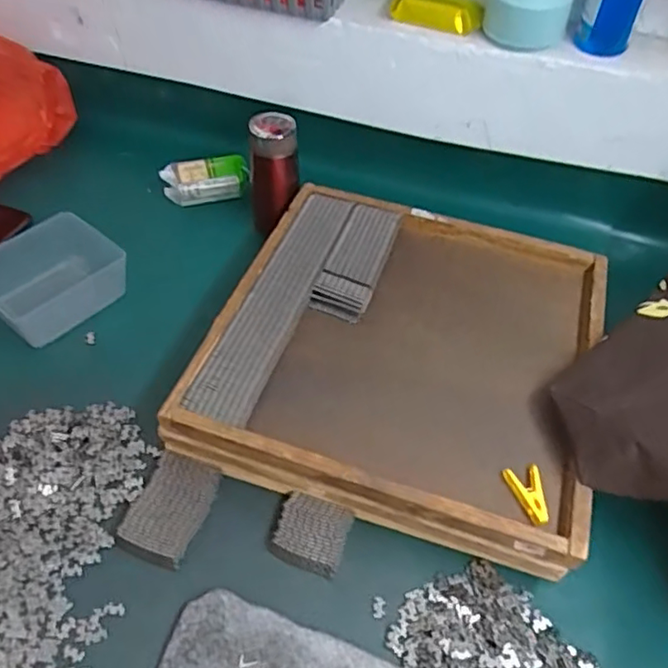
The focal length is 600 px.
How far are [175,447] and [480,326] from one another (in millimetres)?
364

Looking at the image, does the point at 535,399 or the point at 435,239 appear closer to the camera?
the point at 535,399

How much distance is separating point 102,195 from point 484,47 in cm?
62.0

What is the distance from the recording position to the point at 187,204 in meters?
0.931

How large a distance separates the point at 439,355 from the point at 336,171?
0.413 metres

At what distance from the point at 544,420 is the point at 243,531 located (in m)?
0.319

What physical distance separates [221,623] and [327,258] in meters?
0.412

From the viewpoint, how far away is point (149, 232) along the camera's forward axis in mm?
945

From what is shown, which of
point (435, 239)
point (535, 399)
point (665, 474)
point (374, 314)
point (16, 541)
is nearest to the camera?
point (665, 474)

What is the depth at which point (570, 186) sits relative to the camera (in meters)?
0.914

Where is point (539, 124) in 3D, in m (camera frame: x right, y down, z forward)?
(0.290, -0.296, 0.851)

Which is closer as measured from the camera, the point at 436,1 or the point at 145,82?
the point at 436,1

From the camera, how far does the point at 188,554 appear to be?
55.6 cm

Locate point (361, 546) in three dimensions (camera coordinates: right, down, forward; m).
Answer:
(0.026, 0.201, 0.573)

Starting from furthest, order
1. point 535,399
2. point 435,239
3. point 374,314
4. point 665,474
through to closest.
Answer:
1. point 435,239
2. point 374,314
3. point 535,399
4. point 665,474

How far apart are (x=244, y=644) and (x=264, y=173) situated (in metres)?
0.582

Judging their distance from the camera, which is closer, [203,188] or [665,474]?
[665,474]

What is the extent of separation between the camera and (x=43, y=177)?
0.962 metres

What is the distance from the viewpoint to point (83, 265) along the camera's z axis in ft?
2.581

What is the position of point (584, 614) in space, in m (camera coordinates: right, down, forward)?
(0.227, 0.253, 0.544)

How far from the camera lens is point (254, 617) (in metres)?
0.522

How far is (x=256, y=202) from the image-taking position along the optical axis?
0.910 m

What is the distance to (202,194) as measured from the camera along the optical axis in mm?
916
